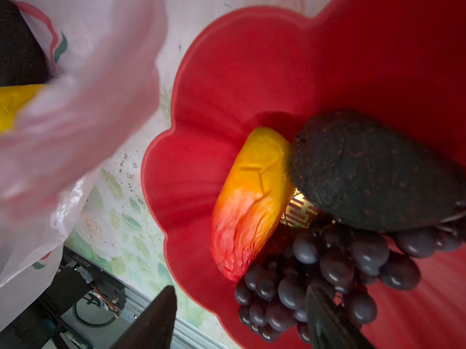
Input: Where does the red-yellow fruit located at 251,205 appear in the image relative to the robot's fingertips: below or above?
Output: Above.
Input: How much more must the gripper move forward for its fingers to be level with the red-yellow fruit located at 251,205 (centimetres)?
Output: 4.5 centimetres.
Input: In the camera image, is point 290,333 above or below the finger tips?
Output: Below.
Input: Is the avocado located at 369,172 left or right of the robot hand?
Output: Right.
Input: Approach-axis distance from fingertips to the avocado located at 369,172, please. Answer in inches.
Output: 0.5 inches.
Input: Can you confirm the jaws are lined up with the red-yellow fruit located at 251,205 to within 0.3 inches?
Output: No.
